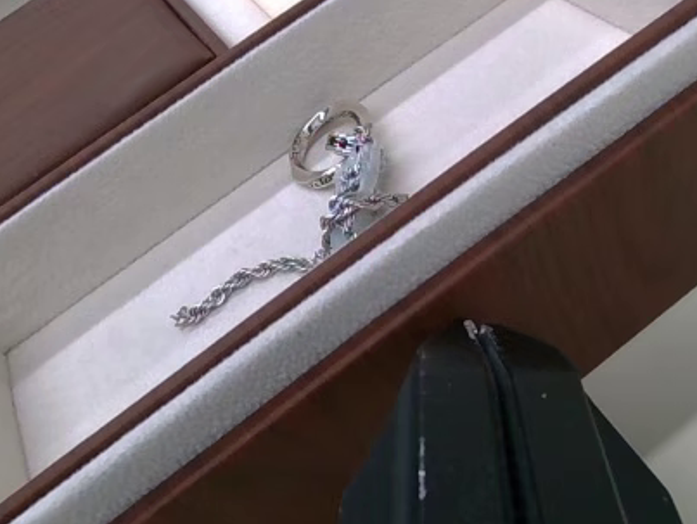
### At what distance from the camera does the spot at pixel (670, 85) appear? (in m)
0.090 meters.

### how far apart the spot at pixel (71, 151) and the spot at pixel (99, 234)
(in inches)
0.7 inches.

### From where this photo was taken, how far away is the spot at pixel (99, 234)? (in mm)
146 millimeters.

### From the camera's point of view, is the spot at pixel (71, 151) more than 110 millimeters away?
Yes.

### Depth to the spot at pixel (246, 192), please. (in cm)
15.4 centimeters.

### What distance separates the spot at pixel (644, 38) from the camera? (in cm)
9.0 centimeters.

